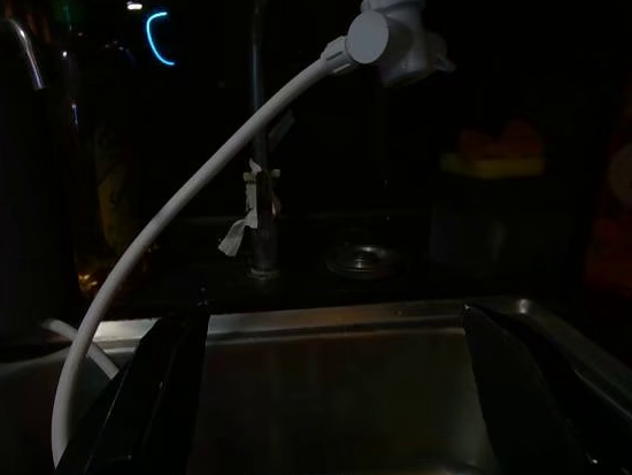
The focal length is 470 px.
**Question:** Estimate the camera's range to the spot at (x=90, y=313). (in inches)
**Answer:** 12.1in.

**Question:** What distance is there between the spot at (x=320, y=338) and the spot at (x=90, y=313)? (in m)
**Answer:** 0.197m.

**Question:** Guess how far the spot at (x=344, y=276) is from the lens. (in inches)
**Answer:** 18.9in.

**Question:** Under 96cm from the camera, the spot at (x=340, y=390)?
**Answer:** Yes.

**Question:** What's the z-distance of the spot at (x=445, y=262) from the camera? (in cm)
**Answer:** 50.0cm.

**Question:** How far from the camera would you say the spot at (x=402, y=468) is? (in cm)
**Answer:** 46.1cm.

